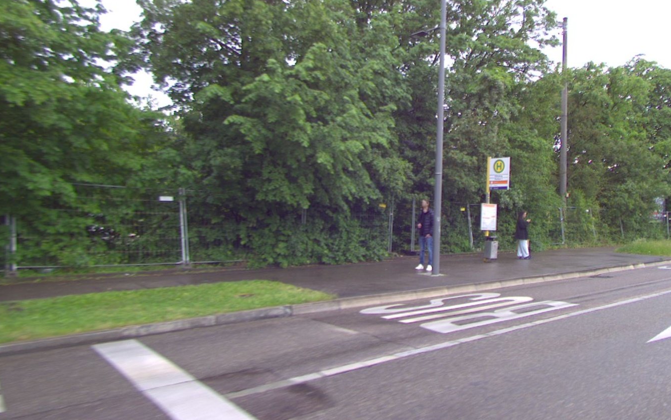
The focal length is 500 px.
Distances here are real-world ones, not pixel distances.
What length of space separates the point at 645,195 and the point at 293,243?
27377 millimetres

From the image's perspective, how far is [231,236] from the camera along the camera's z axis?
13780 mm

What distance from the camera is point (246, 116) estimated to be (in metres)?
12.5

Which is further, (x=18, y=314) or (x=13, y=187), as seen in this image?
(x=13, y=187)

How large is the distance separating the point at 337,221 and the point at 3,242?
27.4 ft

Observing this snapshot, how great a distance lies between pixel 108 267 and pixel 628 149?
28.9 m

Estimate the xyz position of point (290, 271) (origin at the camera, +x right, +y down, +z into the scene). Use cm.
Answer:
(-112, 150, 1282)

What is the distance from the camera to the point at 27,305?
791 centimetres

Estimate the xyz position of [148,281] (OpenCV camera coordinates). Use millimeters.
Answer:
(-3896, 1432, 10674)

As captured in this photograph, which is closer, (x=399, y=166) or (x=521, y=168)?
(x=399, y=166)

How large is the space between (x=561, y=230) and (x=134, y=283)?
20693 mm

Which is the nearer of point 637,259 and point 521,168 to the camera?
point 637,259

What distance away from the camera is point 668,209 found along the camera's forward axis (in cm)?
3421

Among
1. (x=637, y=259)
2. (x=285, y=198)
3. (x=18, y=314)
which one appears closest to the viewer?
(x=18, y=314)

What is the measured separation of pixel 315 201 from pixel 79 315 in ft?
29.6

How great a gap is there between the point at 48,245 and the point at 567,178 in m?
24.4

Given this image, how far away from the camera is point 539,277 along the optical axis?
12882 mm

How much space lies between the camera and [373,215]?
16.8 metres

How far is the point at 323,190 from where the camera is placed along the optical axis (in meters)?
13.6

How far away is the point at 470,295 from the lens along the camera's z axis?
10.1 meters

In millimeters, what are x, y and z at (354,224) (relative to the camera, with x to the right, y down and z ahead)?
(609, 463, 15815)

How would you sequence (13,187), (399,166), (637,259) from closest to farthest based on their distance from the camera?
(13,187)
(399,166)
(637,259)

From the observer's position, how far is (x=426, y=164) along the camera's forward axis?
1762cm
